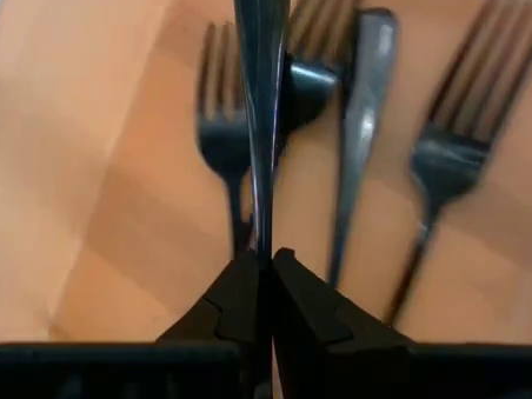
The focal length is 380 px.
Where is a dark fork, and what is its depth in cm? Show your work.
Position in the image: (497, 55)
Opposite edges: (419, 138), (482, 169)
Span in pixels = √((482 − 419)² + (169 − 138)²) = 70 px
True span ≈ 2.4 cm
Distance from the camera = focal length × true span / span in pixels = 380 × 2.4 / 70 = 13.0 cm
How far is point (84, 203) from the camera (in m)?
0.178
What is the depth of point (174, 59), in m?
0.173
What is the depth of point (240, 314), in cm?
6.7
